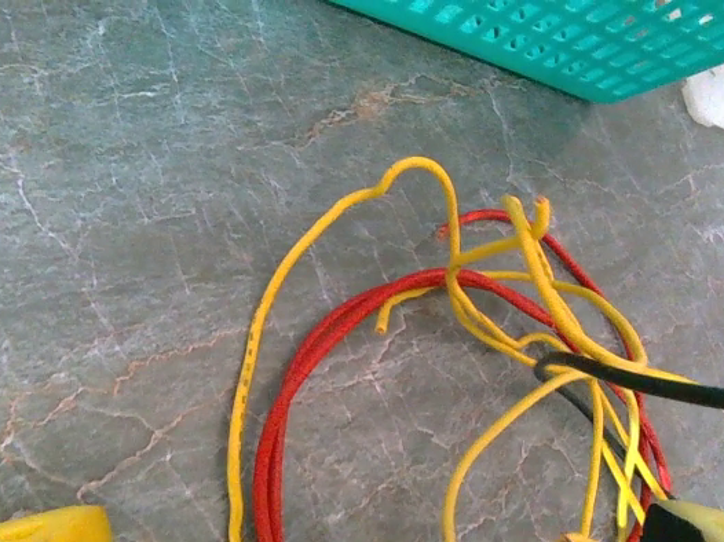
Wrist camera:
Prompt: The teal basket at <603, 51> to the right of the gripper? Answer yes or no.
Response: Yes

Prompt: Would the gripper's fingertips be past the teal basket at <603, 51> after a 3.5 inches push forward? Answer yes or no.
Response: No

